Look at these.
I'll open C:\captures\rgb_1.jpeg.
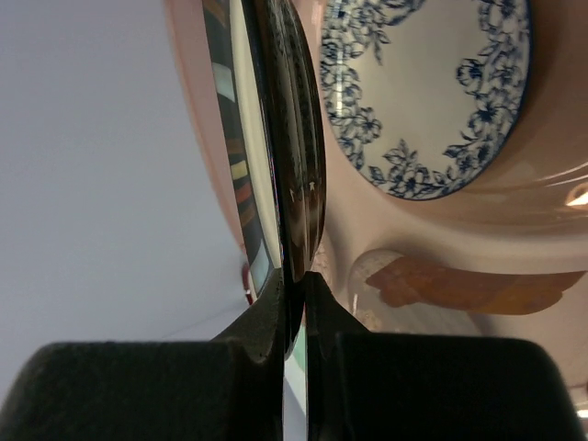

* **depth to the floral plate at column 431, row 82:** 29.6 cm
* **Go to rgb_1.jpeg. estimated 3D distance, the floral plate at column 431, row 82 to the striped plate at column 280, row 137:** 23.2 cm
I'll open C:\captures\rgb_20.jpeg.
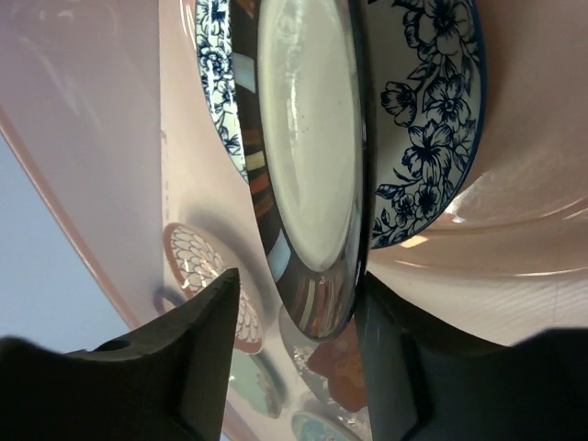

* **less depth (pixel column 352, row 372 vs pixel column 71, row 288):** Pixel column 352, row 372
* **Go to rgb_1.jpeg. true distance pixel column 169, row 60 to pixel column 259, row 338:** 41.4 cm
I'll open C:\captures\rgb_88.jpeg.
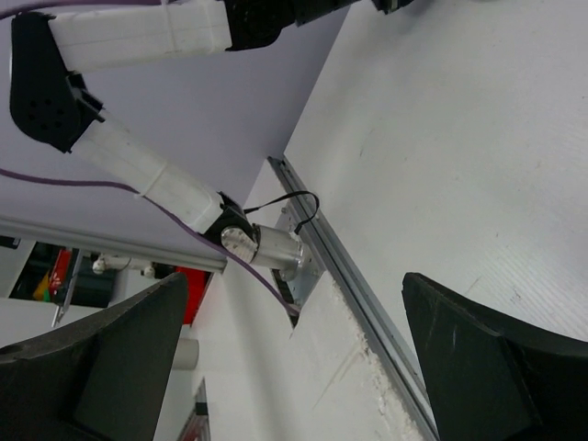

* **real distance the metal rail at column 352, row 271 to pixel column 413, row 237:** 10.8 cm
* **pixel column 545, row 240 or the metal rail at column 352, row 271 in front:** Pixel column 545, row 240
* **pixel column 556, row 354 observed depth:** 6.2 cm
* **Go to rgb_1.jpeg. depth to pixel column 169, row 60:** 40.8 cm
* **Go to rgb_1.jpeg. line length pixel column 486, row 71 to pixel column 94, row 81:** 38.2 cm
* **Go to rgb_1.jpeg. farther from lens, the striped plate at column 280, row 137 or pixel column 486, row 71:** Pixel column 486, row 71
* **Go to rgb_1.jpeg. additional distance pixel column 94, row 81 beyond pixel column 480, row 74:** 13.1 cm
